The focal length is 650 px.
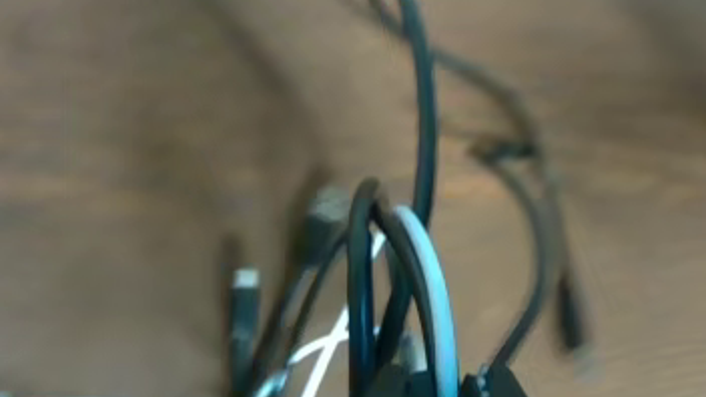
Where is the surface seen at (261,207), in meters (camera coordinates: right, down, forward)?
(-0.038, 0.004, 0.287)

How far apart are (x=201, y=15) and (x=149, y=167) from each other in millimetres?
74

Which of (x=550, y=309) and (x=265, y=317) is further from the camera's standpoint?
(x=550, y=309)

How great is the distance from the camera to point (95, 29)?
28.5 cm

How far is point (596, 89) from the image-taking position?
357 millimetres

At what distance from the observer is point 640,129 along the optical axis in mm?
360

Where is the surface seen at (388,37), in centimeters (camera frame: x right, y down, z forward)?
(1.8, -8.1, 32.5)

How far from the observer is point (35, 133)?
269 millimetres

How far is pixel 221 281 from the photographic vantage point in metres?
0.28

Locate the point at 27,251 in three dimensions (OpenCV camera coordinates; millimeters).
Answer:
(-118, 19, 259)

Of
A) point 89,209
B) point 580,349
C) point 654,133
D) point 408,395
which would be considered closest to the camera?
point 408,395

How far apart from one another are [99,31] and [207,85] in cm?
4.7

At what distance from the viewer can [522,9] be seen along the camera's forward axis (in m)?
0.35

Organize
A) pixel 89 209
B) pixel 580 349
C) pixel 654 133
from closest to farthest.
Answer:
pixel 89 209
pixel 580 349
pixel 654 133

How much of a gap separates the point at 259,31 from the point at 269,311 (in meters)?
0.13

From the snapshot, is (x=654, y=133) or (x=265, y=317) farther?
(x=654, y=133)

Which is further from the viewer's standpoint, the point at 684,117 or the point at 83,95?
the point at 684,117

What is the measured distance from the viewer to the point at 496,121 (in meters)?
0.33

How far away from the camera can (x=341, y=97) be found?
0.31 m

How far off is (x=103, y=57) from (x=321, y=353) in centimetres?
15.2

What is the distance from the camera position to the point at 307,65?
308mm

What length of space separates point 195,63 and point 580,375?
232 millimetres
